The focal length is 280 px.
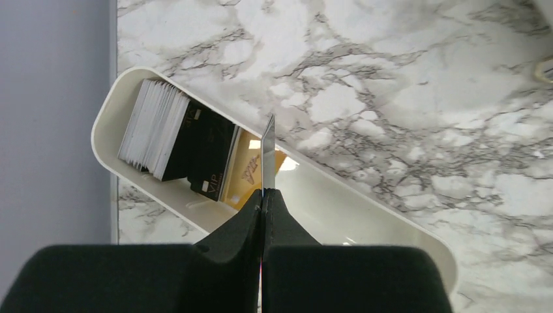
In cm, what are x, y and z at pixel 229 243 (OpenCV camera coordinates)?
(-1.4, 2.3, 7.9)

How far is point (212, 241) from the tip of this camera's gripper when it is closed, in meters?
0.071

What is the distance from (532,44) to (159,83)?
0.364 m

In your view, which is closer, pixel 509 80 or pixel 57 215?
pixel 509 80

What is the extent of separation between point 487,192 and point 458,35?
0.526 feet

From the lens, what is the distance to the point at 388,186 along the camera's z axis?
295mm

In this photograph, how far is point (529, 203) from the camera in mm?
273

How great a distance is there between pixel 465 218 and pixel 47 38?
0.479 metres

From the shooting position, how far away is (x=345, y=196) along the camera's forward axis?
0.303 m

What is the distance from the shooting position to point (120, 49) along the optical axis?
1.137 ft

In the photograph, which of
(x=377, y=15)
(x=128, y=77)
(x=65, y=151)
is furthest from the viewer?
(x=65, y=151)

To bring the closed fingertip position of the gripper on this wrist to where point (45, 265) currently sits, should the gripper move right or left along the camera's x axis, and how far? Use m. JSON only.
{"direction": "left", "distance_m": 0.020}

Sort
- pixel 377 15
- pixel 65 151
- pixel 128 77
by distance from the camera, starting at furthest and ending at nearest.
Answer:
pixel 65 151
pixel 377 15
pixel 128 77

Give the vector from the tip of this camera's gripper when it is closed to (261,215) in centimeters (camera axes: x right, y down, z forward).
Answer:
(0.0, 0.3, -4.2)

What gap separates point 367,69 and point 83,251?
1.009 feet

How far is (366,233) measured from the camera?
299 mm

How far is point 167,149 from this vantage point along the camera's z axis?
27.3 cm

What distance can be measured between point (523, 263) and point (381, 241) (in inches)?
5.30

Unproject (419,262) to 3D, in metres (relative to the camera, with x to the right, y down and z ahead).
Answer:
(0.016, 0.012, 0.033)

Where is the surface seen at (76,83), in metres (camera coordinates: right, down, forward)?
(-0.243, -0.092, 0.335)

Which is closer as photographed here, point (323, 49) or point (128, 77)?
point (128, 77)

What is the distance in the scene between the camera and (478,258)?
281 millimetres

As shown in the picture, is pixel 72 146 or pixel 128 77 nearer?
pixel 128 77

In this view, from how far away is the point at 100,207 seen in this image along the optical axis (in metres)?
0.371

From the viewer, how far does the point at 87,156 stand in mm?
350

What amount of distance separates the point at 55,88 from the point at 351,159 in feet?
1.101

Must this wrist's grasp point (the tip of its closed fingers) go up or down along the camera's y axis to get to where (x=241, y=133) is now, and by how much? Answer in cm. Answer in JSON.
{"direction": "up", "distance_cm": 4.8}
